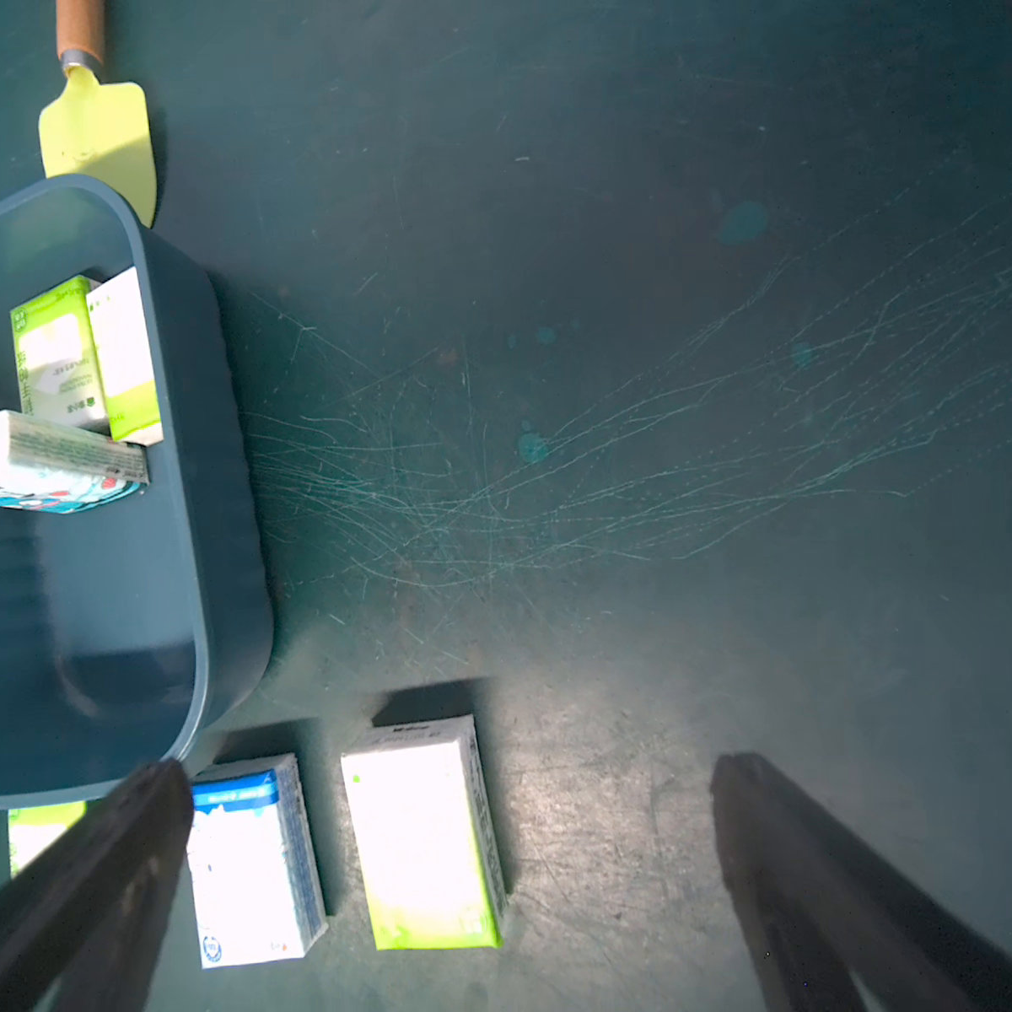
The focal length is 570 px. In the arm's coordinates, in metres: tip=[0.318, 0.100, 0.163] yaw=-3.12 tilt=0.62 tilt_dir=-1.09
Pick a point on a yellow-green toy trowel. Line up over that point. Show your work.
Yellow-green toy trowel: pixel (94, 124)
Where the gripper would land: (550, 638)
Error right in the image ~ -0.244 m
Error up in the image ~ 0.248 m
Image right, in the arm's axes = (cos(yaw), sin(yaw)) = (cos(-3.12), sin(-3.12)) = (-1.000, -0.022)
Image up, in the arm's axes = (-sin(yaw), cos(yaw)) = (0.022, -1.000)
Move = error right * image right + error up * image up = -0.244 * (-1.000, -0.022) + 0.248 * (0.022, -1.000) = (0.249, -0.243) m
New position = tip + move = (0.318, 0.100) + (0.249, -0.243) = (0.567, -0.143) m
Length of the move = sqrt(0.249**2 + (-0.243)**2) = 0.348 m
Lined up already (within 0.02 m)? 0.348 >= 0.02, so no
